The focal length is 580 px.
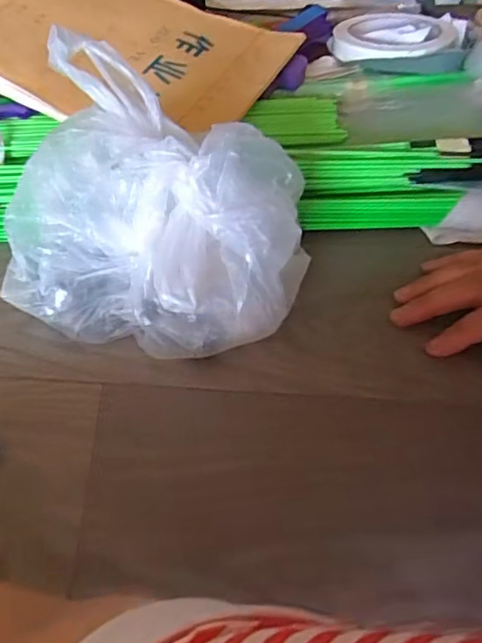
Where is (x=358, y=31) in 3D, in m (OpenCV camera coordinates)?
(0.107, -0.275, 0.543)

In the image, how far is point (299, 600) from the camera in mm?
287

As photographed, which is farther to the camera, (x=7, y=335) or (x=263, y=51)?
(x=263, y=51)

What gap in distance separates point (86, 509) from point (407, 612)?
149 millimetres

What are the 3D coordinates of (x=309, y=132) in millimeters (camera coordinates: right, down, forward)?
(50, -146, 444)

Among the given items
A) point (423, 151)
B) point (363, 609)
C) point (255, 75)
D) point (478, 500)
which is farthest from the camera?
point (255, 75)

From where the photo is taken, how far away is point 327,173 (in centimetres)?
40.1

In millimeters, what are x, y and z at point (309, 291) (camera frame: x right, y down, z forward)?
(41, -23, 388)

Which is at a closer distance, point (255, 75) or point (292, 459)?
point (292, 459)

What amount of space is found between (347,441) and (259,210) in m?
0.130

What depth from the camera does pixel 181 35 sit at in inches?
19.01

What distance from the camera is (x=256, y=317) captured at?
33.4cm

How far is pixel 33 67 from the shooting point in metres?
0.427

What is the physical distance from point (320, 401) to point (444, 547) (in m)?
0.085

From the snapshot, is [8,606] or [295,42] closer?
[8,606]

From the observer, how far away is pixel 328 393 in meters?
0.346

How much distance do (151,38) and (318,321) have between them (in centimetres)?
29.3

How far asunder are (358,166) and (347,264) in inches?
2.60

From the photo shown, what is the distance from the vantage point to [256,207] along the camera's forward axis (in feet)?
1.051

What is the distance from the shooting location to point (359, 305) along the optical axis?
38.8 cm

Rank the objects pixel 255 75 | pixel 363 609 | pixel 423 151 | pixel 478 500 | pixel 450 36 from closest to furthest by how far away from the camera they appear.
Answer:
pixel 363 609, pixel 478 500, pixel 423 151, pixel 255 75, pixel 450 36

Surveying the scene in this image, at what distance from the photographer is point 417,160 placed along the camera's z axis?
1.322ft

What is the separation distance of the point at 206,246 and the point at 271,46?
0.255 metres
